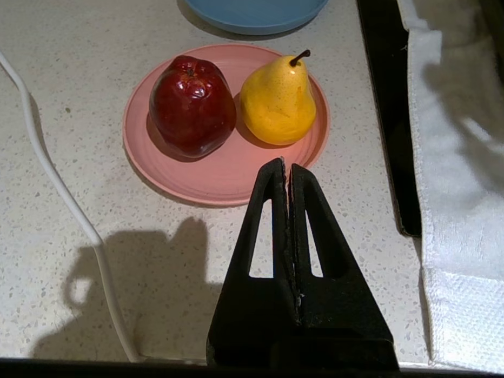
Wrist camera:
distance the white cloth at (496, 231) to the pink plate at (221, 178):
238 mm.
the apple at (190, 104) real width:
71 mm.
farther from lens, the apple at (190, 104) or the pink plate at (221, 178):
The pink plate.
